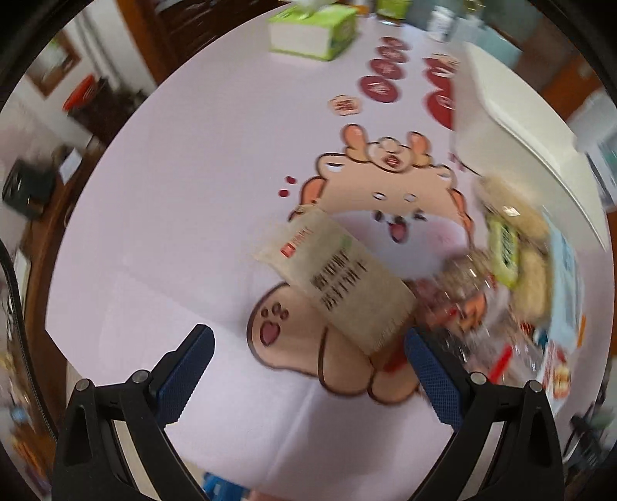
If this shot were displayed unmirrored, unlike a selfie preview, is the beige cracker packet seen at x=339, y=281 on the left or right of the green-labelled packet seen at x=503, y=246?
left
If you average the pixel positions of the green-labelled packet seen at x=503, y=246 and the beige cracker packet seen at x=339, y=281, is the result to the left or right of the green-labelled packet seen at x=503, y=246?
left
